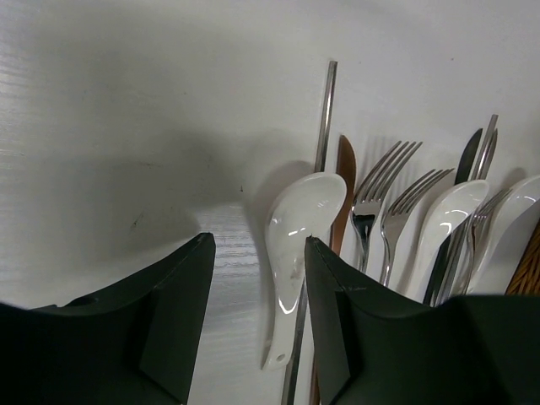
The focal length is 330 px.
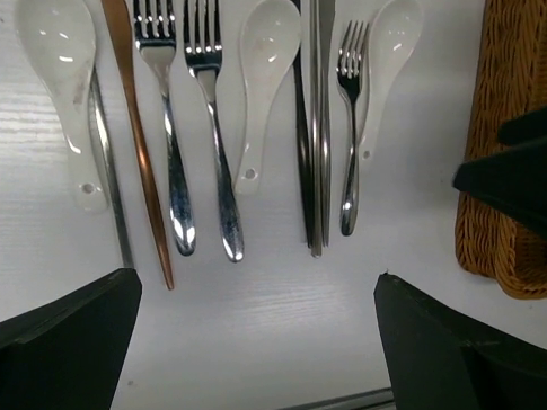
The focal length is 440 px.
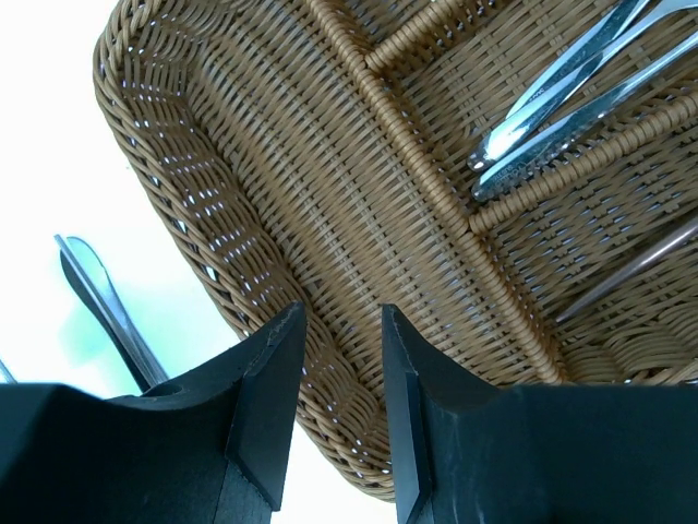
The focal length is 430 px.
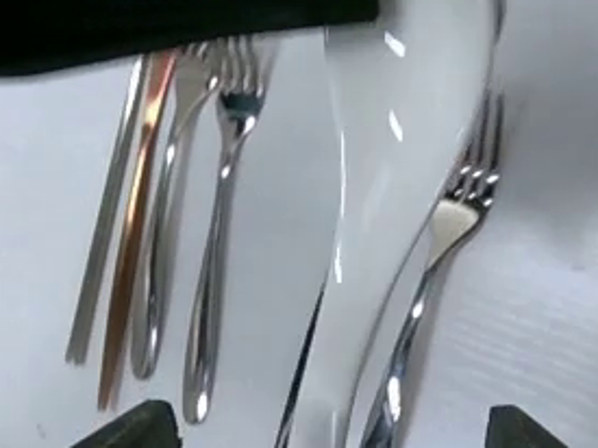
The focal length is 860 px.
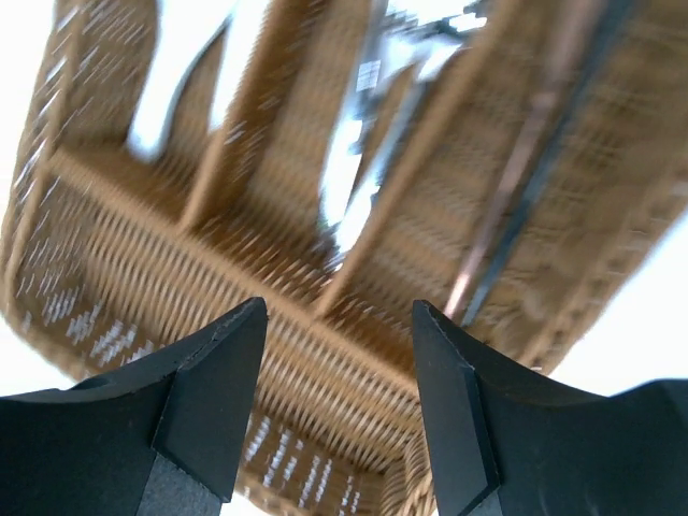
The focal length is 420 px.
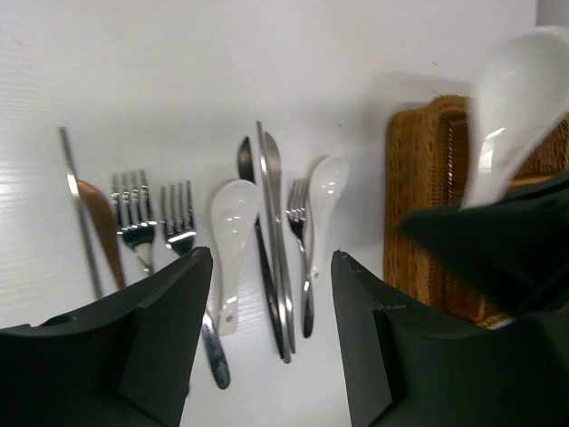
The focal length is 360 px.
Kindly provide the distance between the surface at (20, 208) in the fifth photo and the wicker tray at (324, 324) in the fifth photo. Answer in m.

0.188

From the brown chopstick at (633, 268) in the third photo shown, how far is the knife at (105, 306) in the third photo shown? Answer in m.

0.359

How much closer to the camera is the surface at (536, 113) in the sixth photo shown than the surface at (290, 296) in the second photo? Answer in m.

0.182

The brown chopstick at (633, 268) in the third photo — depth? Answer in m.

0.208

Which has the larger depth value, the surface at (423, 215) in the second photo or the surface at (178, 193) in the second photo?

surface at (423, 215) in the second photo

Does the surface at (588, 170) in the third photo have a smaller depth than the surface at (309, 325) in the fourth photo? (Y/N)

Y.

